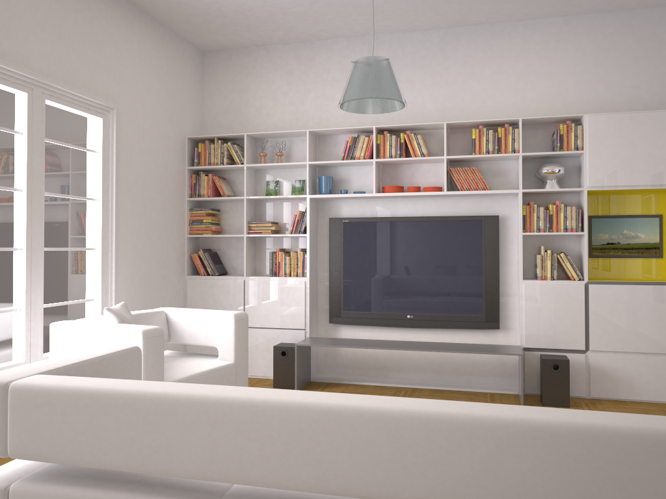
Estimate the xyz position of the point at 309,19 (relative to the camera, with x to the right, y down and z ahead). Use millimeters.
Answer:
(-228, -2091, 5536)

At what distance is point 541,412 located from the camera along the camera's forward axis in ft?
5.13

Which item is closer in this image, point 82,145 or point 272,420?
point 272,420

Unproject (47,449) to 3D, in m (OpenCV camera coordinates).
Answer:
(-0.94, 0.70, 1.89)

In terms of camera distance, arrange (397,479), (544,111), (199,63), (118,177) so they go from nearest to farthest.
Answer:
(397,479), (118,177), (544,111), (199,63)

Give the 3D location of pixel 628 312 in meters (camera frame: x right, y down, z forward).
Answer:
(2.52, 0.64, 4.91)

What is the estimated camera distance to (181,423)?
1768mm

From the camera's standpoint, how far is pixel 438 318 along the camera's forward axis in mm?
5543

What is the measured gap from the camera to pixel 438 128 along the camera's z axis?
563 cm

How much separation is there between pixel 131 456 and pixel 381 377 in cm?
416

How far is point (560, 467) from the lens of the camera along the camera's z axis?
149 centimetres

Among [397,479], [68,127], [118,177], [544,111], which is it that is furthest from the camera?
[544,111]

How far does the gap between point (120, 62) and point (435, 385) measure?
4.05 m

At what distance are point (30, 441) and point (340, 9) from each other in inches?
177

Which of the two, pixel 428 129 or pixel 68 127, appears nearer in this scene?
pixel 68 127

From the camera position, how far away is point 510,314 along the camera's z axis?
5452 mm

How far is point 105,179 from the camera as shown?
15.7 feet

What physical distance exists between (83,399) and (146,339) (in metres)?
1.47

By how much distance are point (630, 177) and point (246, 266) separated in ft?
12.0

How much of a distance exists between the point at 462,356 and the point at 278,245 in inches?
85.3

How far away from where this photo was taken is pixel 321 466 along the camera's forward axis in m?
1.65

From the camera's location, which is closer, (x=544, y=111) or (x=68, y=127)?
(x=68, y=127)

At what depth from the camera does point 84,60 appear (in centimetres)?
452
